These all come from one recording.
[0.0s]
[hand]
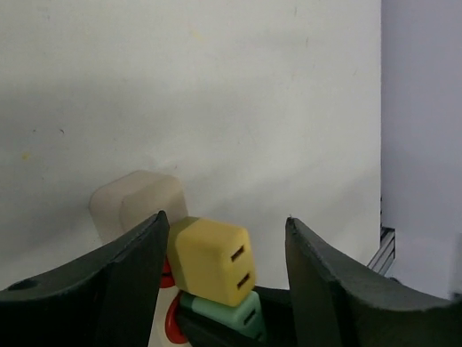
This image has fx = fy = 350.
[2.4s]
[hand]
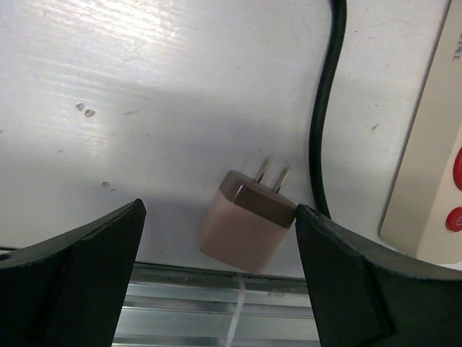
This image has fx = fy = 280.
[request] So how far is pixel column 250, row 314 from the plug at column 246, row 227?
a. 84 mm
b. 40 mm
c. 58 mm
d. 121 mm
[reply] a.
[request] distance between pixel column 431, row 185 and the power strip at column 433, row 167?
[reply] 11 mm
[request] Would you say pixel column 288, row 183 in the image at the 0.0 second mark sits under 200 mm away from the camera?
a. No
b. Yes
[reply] a.
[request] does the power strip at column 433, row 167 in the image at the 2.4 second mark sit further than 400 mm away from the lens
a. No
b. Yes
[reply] a.
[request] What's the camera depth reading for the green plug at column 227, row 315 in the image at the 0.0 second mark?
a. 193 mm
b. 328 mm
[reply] a.
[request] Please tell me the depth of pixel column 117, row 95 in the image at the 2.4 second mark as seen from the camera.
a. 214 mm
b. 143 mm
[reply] b.
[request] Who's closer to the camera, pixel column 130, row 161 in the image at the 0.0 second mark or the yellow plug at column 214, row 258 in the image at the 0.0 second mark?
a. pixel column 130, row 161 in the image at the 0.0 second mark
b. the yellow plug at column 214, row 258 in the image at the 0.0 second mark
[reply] b.
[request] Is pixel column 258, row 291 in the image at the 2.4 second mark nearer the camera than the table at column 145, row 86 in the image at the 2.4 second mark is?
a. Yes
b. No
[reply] b.
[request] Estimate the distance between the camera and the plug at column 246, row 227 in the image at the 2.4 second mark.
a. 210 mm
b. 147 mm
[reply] b.
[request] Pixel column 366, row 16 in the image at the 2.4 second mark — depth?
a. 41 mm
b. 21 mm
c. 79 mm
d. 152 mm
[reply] d.
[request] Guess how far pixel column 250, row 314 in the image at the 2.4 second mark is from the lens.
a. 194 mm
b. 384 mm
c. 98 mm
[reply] a.
